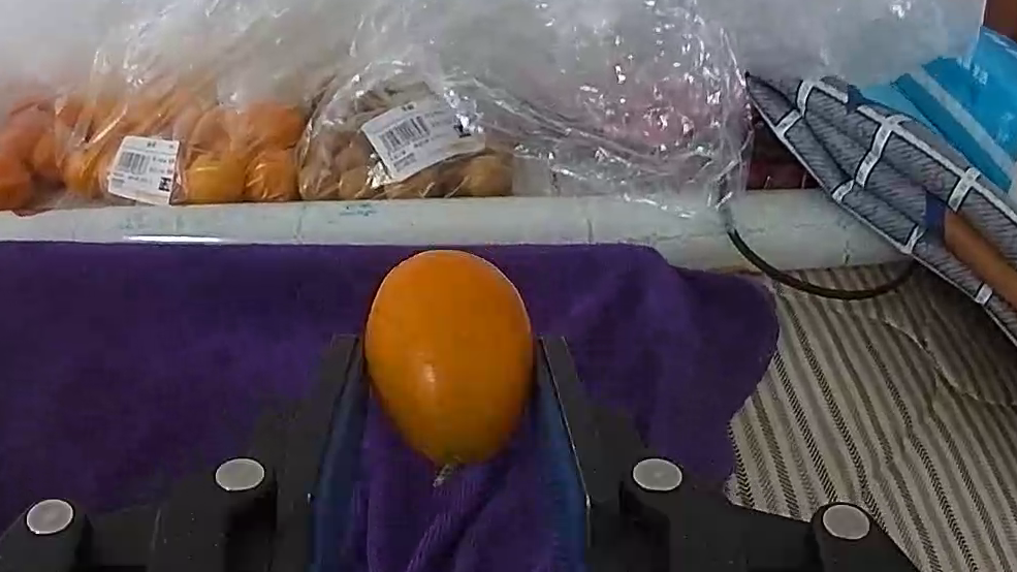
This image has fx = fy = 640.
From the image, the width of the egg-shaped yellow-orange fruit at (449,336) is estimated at 3cm.
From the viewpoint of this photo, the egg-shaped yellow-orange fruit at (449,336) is 11cm away.
